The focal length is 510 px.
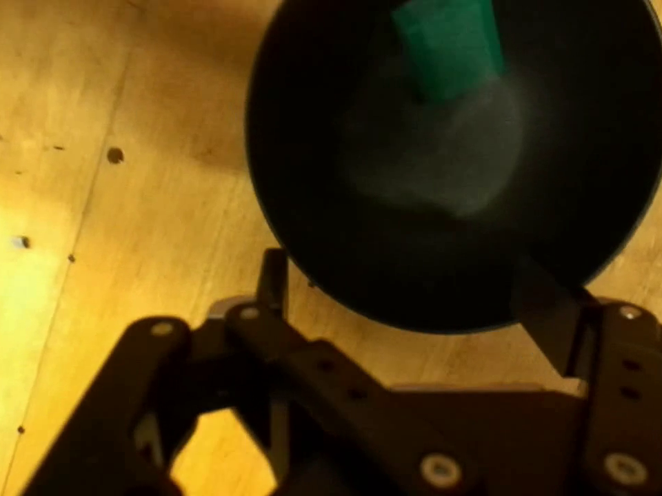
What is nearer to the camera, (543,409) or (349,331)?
(543,409)

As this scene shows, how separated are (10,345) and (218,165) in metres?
0.188

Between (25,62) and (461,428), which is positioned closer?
(461,428)

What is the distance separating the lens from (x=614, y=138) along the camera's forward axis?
235mm

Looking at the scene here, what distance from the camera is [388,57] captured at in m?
0.275

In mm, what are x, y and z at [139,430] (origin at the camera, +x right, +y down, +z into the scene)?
(-31, 30, 82)

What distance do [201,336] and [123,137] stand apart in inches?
8.97

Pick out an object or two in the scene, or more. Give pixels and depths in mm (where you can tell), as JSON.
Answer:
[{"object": "black bowl", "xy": [312, 173]}, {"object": "green block", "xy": [454, 48], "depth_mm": 260}]

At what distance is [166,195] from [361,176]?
120mm

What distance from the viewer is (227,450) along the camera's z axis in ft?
1.072

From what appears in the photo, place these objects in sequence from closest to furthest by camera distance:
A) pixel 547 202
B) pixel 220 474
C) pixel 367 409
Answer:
1. pixel 367 409
2. pixel 547 202
3. pixel 220 474

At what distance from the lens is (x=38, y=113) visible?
30.5cm

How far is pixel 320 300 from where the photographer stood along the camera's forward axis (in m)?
0.307

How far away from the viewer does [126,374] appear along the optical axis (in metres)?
0.095

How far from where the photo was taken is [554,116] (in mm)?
261

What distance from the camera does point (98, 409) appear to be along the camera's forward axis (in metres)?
0.086

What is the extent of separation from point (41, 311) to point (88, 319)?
32 mm

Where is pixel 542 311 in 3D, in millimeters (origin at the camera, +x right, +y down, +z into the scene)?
(61, 18, 149)
